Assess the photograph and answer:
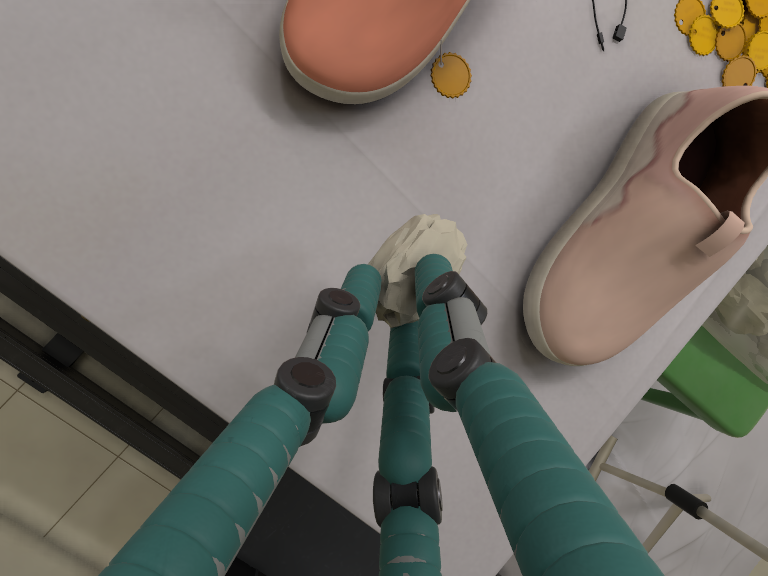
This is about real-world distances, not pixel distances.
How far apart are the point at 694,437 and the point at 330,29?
148.9 cm

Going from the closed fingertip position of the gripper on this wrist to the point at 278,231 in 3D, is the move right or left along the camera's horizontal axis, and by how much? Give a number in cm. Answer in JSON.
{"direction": "left", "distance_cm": 7.6}

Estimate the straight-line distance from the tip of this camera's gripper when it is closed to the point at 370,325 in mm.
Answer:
27

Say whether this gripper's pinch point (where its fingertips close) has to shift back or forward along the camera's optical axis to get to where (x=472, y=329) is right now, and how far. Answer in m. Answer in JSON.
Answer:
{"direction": "back", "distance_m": 0.059}

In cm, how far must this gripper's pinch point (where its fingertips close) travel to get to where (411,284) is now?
1.1

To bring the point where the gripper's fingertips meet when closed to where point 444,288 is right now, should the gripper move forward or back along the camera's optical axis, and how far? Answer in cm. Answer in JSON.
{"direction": "back", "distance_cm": 4.0}

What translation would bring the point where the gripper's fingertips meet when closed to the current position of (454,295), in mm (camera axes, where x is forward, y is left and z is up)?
(-41, -15, 5)

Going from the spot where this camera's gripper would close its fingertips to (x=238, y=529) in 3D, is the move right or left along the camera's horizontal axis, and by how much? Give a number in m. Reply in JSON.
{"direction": "left", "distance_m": 0.032}

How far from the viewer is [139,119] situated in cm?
23.7

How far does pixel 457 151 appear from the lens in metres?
0.28

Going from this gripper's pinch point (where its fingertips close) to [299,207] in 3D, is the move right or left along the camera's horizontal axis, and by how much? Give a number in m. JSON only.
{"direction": "left", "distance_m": 0.062}

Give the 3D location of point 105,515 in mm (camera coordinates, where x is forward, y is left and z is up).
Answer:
(868, 605, -494)

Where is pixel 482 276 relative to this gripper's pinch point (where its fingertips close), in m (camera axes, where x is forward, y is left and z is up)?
(0.127, -0.065, 0.016)

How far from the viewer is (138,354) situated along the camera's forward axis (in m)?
0.25

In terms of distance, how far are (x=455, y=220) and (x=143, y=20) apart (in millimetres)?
225

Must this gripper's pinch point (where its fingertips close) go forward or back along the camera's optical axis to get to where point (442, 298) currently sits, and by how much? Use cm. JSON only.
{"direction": "back", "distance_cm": 4.1}

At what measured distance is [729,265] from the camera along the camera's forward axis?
34.1cm

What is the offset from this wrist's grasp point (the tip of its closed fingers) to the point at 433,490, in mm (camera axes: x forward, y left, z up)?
(-58, -6, -48)

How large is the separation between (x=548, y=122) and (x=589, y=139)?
3.7cm

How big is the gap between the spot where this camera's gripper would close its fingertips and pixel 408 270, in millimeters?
16
